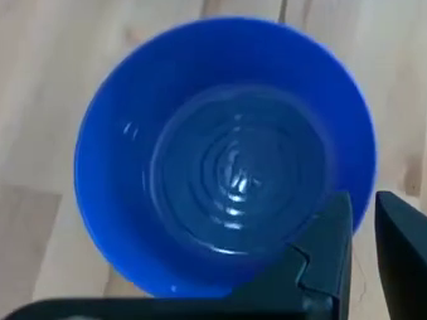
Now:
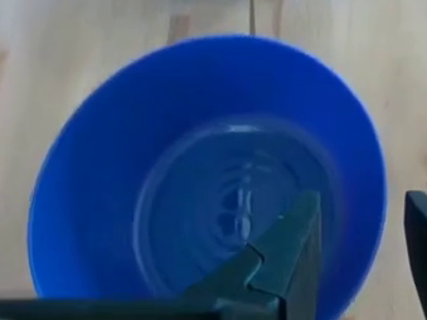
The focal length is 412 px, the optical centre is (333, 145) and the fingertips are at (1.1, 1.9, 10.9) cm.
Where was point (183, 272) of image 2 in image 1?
[189, 211]
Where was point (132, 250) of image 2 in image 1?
[149, 187]
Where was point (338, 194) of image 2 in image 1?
[331, 171]
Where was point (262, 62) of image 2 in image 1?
[284, 49]
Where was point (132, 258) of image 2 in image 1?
[148, 194]
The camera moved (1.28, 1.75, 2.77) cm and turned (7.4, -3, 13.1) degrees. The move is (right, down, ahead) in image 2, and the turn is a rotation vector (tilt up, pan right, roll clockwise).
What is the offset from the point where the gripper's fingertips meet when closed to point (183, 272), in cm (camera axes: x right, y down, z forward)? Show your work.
In image 1: (189, 211)
Lens distortion: small
Corrected for the turn = (189, 211) rotated by (-7.4, 3, -13.1) degrees = (233, 295)
Shift in x = 233 − 183 = 50 px
Pixels from centre = 233 − 333 = -100 px
Depth = (focal length × move right − pixels from centre × move ahead) ÷ shift = (412 × 1.28 − (-100) × 2.77) ÷ 50 = (527.36 − (-277)) ÷ 50 = 804.36 ÷ 50 = 16.1 cm
Right of the camera = (x − centre x) × depth ÷ focal length = (183 − 333) × 16.1 ÷ 412 = -5.9 cm
Down from the camera = (y − centre y) × depth ÷ focal length = (272 − 145) × 16.1 ÷ 412 = 5.0 cm
From the fingertips = (right, down, depth) − fingertips = (-5.9, 5.0, 16.1) − (1.1, 1.9, 10.9) = (-7.0, 3.1, 5.2) cm
Would the fingertips close on that exact spot? no
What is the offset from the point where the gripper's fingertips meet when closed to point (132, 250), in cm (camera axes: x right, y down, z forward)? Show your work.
In image 1: (149, 187)
Lens distortion: small
Corrected for the turn = (149, 187) rotated by (-7.4, 3, -13.1) degrees = (190, 279)
Shift in x = 190 − 132 = 58 px
Pixels from centre = 190 − 333 = -143 px
Depth = (focal length × move right − pixels from centre × move ahead) ÷ shift = (412 × 1.28 − (-143) × 2.77) ÷ 58 = (527.36 − (-396.11)) ÷ 58 = 923.47 ÷ 58 = 15.9 cm
Right of the camera = (x − centre x) × depth ÷ focal length = (132 − 333) × 15.9 ÷ 412 = -7.8 cm
Down from the camera = (y − centre y) × depth ÷ focal length = (250 − 145) × 15.9 ÷ 412 = 4.1 cm
From the fingertips = (right, down, depth) − fingertips = (-7.8, 4.1, 15.9) − (1.1, 1.9, 10.9) = (-8.9, 2.2, 5.0) cm
Would the fingertips close on that exact spot? no
